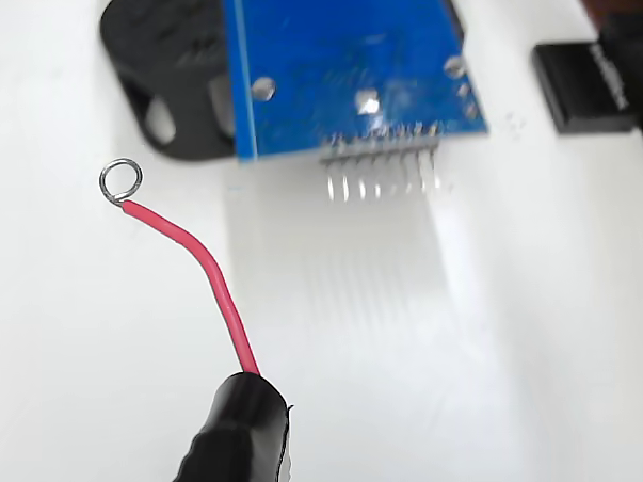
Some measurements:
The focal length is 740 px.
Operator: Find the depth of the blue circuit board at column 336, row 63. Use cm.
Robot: around 26.3 centimeters
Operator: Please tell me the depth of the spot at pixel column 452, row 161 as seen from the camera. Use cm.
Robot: around 33.5 centimeters
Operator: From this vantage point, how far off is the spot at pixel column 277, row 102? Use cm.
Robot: around 25.6 centimeters
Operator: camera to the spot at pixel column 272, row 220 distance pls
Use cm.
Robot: around 32.8 centimeters
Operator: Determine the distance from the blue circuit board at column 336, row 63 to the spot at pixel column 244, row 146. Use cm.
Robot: around 4.8 centimeters
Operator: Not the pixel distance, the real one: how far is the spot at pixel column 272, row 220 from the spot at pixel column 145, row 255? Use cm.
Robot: around 6.0 centimeters
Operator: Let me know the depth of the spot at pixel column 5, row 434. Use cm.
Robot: around 29.0 centimeters
